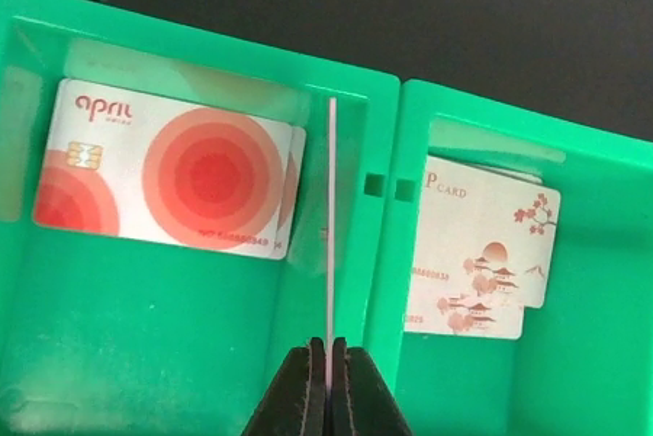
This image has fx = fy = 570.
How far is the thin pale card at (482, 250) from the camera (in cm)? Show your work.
Physical size: about 7.1 cm
Endpoints: (471, 335), (494, 172)
Size in pixels = sqrt((494 - 471)^2 + (335 - 172)^2) = 165 px
Distance from the camera = focal length * physical size / size in pixels = 570 * 7.1 / 165 = 24.5 cm
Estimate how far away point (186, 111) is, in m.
0.214
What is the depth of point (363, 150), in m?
0.171
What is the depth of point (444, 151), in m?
0.230
